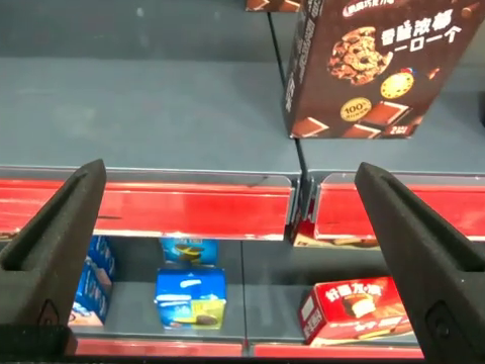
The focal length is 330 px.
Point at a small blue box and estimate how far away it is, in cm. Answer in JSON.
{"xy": [189, 288], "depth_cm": 46.1}
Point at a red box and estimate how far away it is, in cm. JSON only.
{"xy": [351, 311], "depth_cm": 45.4}
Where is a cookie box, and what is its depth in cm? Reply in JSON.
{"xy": [378, 51], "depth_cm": 18.7}
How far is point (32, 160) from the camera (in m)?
0.231
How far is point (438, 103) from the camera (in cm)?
26.4
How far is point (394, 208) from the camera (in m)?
0.099
